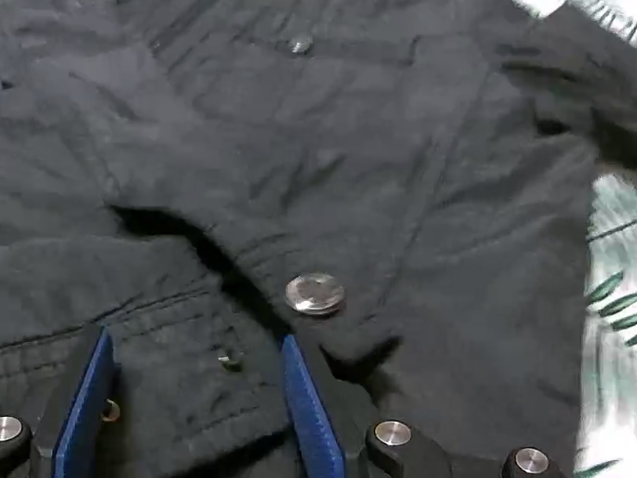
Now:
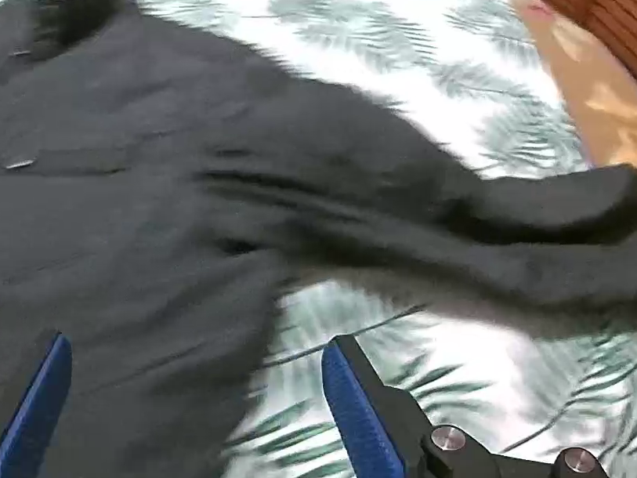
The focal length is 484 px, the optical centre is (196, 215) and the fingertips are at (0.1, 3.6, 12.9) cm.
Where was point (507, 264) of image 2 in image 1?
out of view
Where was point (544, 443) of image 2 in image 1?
out of view
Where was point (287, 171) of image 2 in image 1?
[576, 72]
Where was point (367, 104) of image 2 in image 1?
[608, 33]
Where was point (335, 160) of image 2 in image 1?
[608, 69]
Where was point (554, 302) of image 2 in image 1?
out of view
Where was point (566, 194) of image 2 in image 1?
out of view
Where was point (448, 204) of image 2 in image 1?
out of view
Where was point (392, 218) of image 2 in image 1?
out of view
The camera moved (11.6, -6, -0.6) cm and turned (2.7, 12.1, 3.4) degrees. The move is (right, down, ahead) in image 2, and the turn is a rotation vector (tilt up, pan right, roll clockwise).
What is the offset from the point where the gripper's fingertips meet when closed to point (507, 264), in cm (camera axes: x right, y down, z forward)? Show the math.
In image 1: out of view, so can't triangulate
Estimated depth ≈ 22.5 cm
Right of the camera ≈ 17.1 cm
Down from the camera ≈ 2.7 cm
From the fingertips = (right, down, depth) − fingertips = (17.1, 2.7, 22.5) − (0.1, 3.6, 12.9) = (17.0, -0.9, 9.6) cm
Between the fingers? no
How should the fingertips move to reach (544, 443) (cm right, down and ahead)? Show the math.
In image 1: out of view, so can't triangulate
Estimated depth ≈ 17.0 cm
Right of the camera ≈ 17.0 cm
Down from the camera ≈ 11.1 cm
From the fingertips = (right, down, depth) − fingertips = (17.0, 11.1, 17.0) − (0.1, 3.6, 12.9) = (16.9, 7.5, 4.1) cm
Between the fingers? no
